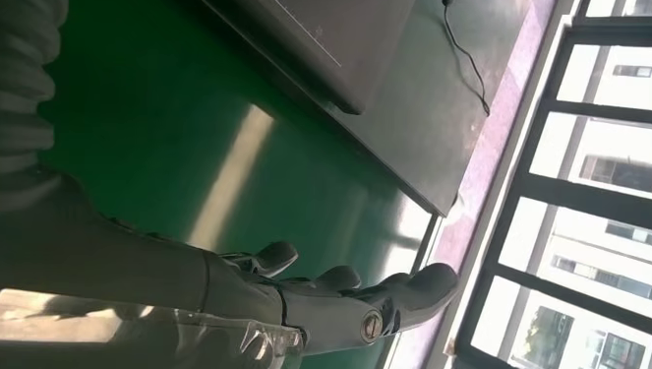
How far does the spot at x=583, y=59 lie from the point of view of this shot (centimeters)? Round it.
297cm
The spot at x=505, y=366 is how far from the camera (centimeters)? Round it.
259cm
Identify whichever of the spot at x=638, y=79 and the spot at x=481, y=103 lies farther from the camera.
the spot at x=638, y=79
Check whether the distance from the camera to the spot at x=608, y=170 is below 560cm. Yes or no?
yes
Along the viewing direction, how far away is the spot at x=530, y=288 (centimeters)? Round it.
270cm
